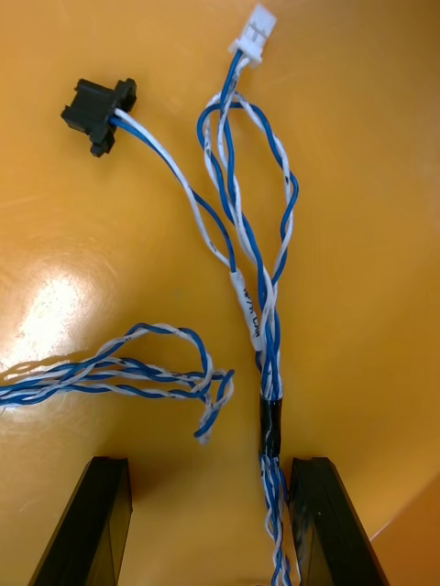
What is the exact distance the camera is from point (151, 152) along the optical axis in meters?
0.076

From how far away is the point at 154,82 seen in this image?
72mm

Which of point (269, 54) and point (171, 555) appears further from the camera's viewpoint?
point (171, 555)

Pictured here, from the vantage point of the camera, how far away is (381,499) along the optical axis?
0.358 ft

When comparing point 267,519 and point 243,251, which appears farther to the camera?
point 267,519

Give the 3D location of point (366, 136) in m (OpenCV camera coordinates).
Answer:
(0.033, -0.033, 0.076)

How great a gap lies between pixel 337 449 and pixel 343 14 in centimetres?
10.5

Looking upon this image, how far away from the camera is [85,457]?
0.101 meters

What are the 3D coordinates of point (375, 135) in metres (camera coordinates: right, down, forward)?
(0.035, -0.034, 0.076)

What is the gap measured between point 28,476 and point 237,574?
74 millimetres

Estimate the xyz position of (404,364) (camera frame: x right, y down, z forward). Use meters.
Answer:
(0.050, 0.019, 0.094)

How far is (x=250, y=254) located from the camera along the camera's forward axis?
81mm

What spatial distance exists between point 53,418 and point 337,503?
2.95 inches

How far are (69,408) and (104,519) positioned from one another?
2.9 centimetres

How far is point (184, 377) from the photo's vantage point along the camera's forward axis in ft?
0.291

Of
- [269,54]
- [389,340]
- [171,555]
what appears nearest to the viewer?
[269,54]

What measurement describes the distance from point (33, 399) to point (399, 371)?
9.4cm

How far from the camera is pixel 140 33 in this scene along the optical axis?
0.069m

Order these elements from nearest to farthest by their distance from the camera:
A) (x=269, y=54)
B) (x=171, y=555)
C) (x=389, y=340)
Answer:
1. (x=269, y=54)
2. (x=389, y=340)
3. (x=171, y=555)

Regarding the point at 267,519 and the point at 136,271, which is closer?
the point at 136,271

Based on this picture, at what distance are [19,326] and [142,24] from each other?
0.234 ft

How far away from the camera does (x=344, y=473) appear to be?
0.105 meters

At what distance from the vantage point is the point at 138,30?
0.069 metres
